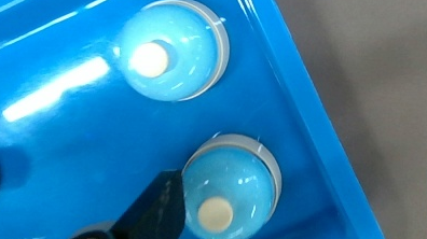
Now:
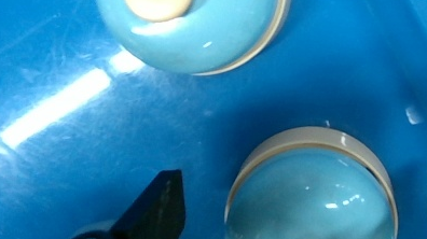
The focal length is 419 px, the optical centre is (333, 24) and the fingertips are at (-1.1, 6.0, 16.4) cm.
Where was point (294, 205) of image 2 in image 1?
[216, 177]
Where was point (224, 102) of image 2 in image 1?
[186, 117]
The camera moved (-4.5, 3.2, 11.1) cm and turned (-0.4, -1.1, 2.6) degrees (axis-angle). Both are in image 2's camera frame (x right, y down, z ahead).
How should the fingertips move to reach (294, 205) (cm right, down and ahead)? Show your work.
Match in image 1: (216, 177)
Lens distortion: small
Without the rotation = (216, 177) rotated by (0.4, 1.1, -2.6) degrees = (232, 178)
Shift in x = 232 - 294 = -62 px
Pixels from centre = 232 - 333 = -101 px
Depth = (focal length * move right - pixels from centre * move ahead) / shift = (419 * (-4.5) - (-101) * 11.1) / (-62) = (-1885.5 - (-1121.1)) / (-62) = -764.4 / (-62) = 12.3 cm
Right of the camera = (x - centre x) * depth / focal length = (294 - 333) * 12.3 / 419 = -1.1 cm
Down from the camera = (y - centre y) * depth / focal length = (205 - 24) * 12.3 / 419 = 5.3 cm
Offset = (right, down, depth) - fingertips = (-1.1, 5.3, 12.3) - (-1.1, 6.0, 16.4) = (0.0, -0.7, -4.1) cm
Would the fingertips close on that exact spot? maybe
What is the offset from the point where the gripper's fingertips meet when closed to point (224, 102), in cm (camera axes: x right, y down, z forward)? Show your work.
Match in image 1: (186, 117)
Lens distortion: small
Without the rotation = (186, 117) rotated by (0.4, 1.1, -2.6) degrees = (199, 120)
Shift in x = 199 - 224 = -25 px
Pixels from centre = 199 - 333 = -134 px
Depth = (focal length * move right - pixels from centre * move ahead) / shift = (419 * (-4.5) - (-134) * 11.1) / (-25) = (-1885.5 - (-1487.4)) / (-25) = -398.1 / (-25) = 15.9 cm
Right of the camera = (x - centre x) * depth / focal length = (224 - 333) * 15.9 / 419 = -4.1 cm
Down from the camera = (y - centre y) * depth / focal length = (102 - 24) * 15.9 / 419 = 3.0 cm
Offset = (right, down, depth) - fingertips = (-4.1, 3.0, 15.9) - (-1.1, 6.0, 16.4) = (-3.0, -3.0, -0.5) cm
Would the fingertips close on that exact spot? no
